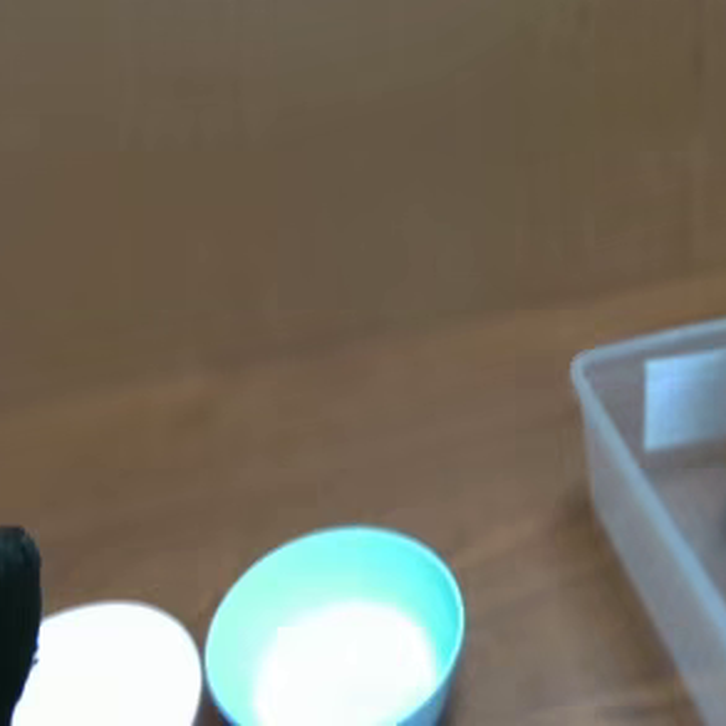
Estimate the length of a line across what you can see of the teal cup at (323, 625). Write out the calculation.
True size ≈ 12.1 cm
Edges: (211, 625), (462, 625)
Apparent size = 462 - 211 = 251 px
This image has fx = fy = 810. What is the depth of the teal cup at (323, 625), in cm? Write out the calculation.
Depth = focal length * true size / apparent size = 810 * 12.1 / 251 = 39.0 cm
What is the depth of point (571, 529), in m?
0.476
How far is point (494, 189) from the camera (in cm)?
65.1
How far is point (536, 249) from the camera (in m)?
0.685
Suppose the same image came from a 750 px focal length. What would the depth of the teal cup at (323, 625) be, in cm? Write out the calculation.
Depth = focal length * true size / apparent size = 750 * 12.1 / 251 = 36.2 cm
